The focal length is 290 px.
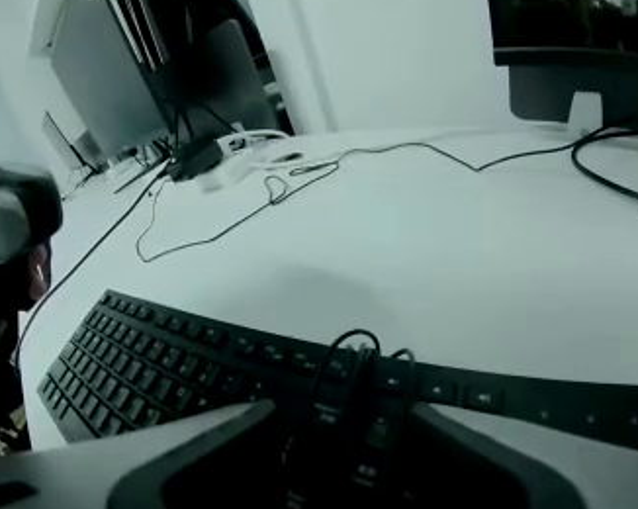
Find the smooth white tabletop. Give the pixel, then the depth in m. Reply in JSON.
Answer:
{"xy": [593, 267], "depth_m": 0.152}

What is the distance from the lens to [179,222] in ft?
1.418

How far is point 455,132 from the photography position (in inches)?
14.86

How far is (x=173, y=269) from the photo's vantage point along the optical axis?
331 millimetres

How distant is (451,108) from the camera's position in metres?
0.449

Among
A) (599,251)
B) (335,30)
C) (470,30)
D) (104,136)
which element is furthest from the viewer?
(104,136)

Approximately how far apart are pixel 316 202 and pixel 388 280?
0.519 ft

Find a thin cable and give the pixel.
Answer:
[353, 357]

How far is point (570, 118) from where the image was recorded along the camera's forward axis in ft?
0.873

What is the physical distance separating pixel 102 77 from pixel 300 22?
443 mm

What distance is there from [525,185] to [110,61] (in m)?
0.716

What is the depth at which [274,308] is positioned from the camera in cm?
22.6

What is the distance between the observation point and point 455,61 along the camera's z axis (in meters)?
0.395

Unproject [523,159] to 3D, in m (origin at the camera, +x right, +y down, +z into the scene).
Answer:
(0.223, -0.106, 0.272)

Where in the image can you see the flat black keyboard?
(554, 404)

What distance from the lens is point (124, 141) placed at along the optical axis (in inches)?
26.62

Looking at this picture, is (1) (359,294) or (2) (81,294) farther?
(2) (81,294)

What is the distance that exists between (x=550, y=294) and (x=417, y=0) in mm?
473

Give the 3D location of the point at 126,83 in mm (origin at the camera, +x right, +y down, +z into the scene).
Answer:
(-377, -330, 475)

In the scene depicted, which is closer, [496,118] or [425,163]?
[425,163]
